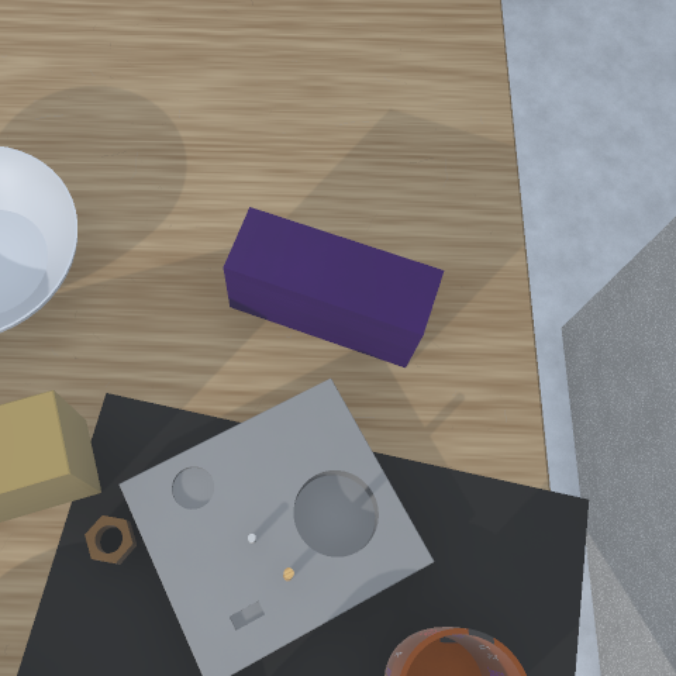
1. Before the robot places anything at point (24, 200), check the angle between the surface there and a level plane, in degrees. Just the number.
41
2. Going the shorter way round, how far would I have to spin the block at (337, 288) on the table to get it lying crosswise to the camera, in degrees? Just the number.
19
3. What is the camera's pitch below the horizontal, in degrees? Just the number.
70
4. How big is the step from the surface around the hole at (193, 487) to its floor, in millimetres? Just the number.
4
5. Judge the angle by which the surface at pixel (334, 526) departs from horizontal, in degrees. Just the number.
0
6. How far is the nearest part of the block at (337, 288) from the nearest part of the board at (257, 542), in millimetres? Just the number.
29
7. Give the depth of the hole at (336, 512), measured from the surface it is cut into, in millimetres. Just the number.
18
